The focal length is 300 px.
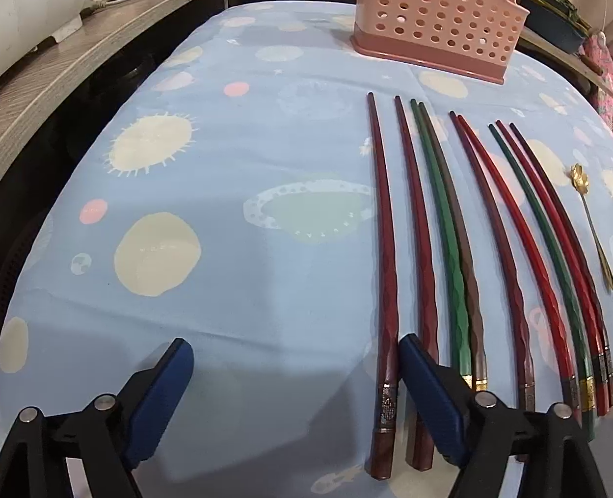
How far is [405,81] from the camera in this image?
230 mm

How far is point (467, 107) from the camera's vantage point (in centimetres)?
21.8

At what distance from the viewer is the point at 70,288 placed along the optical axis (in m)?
0.12

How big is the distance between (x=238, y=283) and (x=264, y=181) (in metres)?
0.06

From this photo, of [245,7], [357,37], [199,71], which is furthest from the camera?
[245,7]

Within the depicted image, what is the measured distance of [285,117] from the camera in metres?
0.19

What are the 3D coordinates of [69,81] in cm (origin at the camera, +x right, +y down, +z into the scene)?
(-16.2, -11.9, 13.6)

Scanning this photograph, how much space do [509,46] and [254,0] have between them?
0.57m

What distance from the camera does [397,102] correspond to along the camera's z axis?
8.16 inches

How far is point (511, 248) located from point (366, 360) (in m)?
0.11

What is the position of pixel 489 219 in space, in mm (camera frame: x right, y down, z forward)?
(110, -18, 157)

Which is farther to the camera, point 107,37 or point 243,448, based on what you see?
point 107,37

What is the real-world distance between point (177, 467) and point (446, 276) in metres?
0.15

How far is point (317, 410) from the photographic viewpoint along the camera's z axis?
0.11m

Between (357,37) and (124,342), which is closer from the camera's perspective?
(124,342)

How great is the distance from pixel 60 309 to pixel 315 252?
0.14 m

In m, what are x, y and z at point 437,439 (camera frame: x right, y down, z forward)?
(0.040, 0.056, 0.070)

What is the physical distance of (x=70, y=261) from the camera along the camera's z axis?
131mm

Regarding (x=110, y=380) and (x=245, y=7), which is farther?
(x=245, y=7)

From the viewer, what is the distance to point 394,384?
0.11 m

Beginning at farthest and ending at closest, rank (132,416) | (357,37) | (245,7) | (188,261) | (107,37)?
(245,7) → (357,37) → (107,37) → (188,261) → (132,416)

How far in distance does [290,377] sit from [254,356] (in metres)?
0.02

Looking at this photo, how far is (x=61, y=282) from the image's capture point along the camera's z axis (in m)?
0.12
